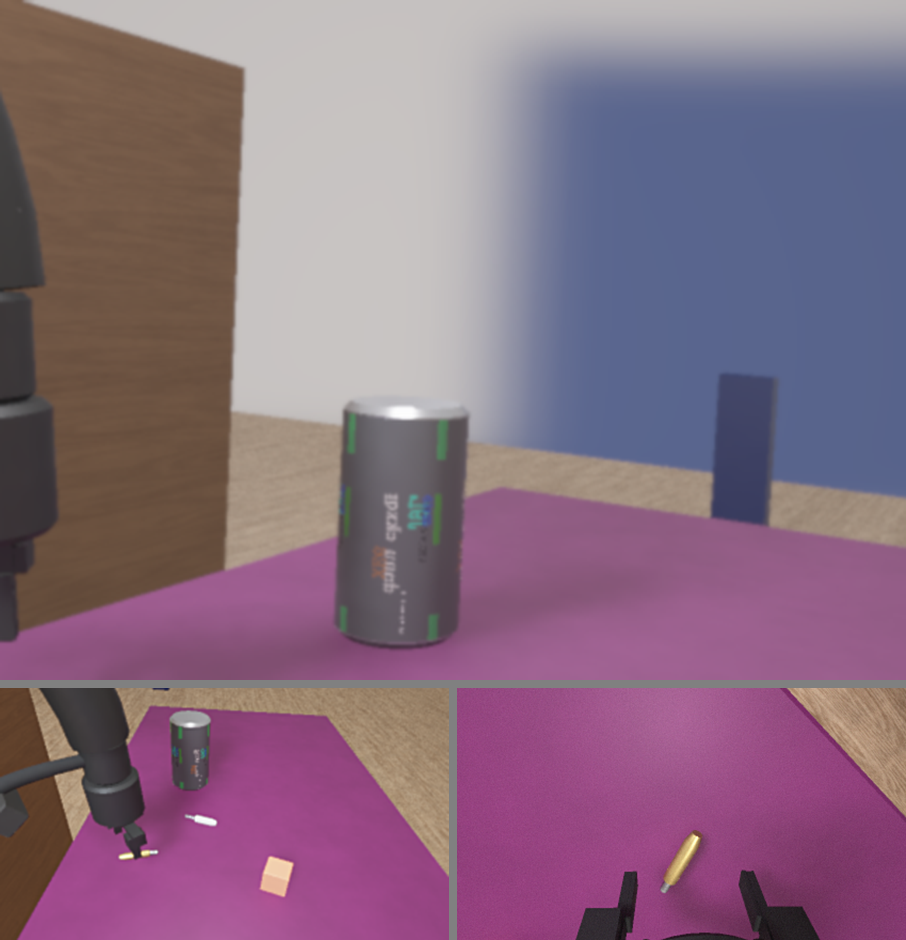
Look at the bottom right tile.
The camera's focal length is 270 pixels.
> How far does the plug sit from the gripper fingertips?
1.8 cm.
